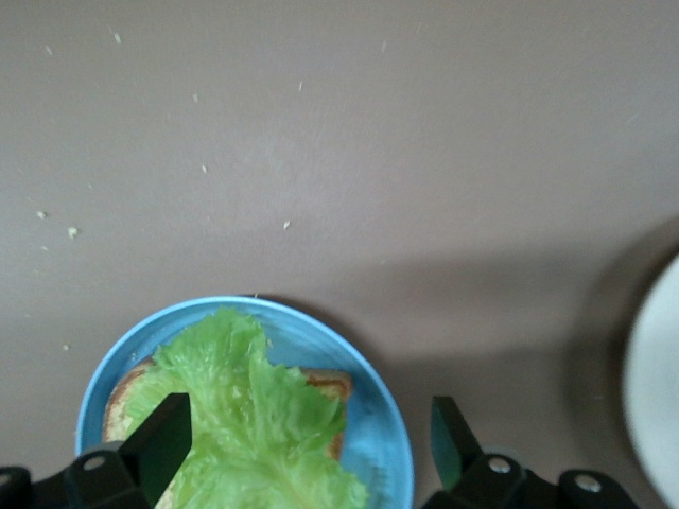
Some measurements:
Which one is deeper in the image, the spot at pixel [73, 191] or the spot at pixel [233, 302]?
spot at pixel [73, 191]
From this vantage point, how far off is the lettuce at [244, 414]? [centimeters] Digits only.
21.9
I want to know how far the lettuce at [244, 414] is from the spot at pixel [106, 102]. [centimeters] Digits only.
20.8
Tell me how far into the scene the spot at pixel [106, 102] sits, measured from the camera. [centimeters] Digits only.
25.5
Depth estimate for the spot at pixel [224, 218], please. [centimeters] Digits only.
24.9
